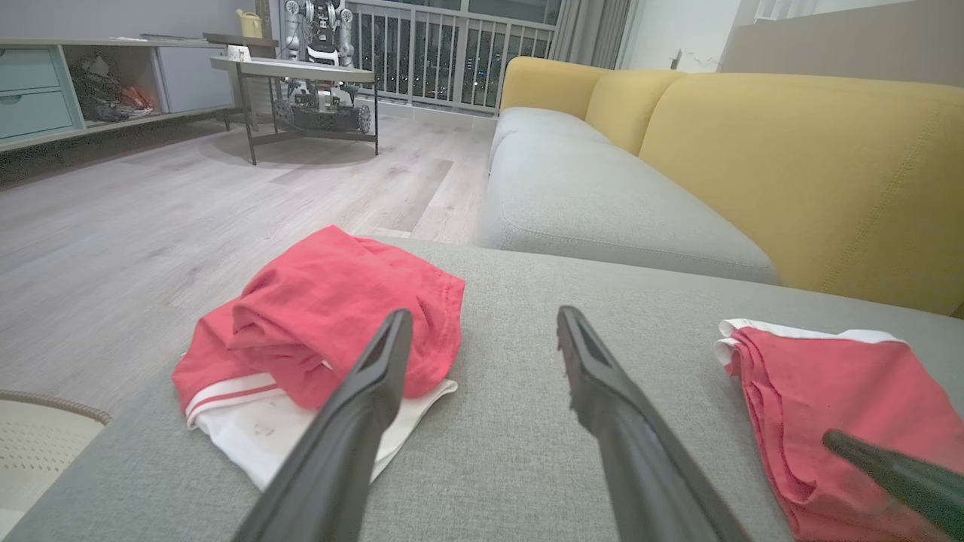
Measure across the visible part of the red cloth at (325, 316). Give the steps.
Real size: about 19.6 cm
Edges: (198, 322), (459, 311)
Size in the image = sqrt((459 - 198)^2 + (322 - 311)^2) = 261 px
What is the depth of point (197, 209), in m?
1.261
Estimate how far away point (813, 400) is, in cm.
22.6
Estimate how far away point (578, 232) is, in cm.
65.5
